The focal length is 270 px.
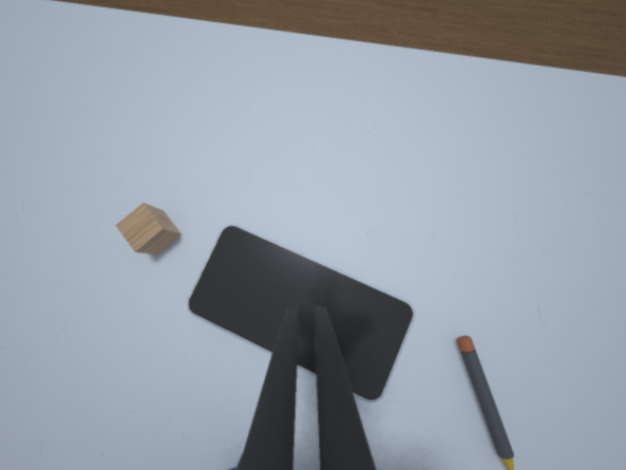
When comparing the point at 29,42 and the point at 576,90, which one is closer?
the point at 576,90

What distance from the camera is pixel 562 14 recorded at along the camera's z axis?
0.90 m

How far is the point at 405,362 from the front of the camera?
0.18 metres

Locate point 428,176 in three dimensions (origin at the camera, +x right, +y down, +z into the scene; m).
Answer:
(0.083, -0.042, 0.200)

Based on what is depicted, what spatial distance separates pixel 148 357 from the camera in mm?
191

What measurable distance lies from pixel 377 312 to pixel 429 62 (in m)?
0.19

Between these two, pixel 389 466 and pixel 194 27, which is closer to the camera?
pixel 389 466

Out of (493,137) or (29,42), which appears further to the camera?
(29,42)

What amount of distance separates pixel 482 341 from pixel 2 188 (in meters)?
0.38

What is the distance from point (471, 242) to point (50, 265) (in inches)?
12.27

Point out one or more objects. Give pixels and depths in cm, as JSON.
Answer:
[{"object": "phone", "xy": [286, 276], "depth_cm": 18.6}, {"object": "block", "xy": [148, 229], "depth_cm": 18.0}, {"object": "pen", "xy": [487, 401], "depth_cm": 16.7}]

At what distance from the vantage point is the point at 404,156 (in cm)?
20.3

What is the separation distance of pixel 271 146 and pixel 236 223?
0.07m

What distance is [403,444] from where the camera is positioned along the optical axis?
0.17 m

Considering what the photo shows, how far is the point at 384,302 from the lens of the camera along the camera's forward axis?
18.0 centimetres

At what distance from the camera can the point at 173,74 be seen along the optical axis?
0.22m

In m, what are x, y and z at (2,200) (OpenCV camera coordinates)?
(-0.248, -0.028, 0.215)

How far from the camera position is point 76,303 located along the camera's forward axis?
0.20 m
